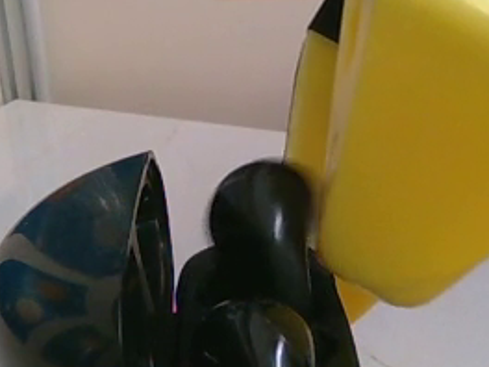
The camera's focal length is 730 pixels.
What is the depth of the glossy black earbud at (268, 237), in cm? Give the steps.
Real span ≈ 1.1 cm
Endpoints: (211, 236), (305, 238)
Span in pixels = √((305 - 211)² + (238 - 236)²) = 94 px
Distance = focal length × real span / span in pixels = 730 × 1.1 / 94 = 8.5 cm
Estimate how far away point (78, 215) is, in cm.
7.2
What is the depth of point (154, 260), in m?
0.082
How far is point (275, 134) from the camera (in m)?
0.683
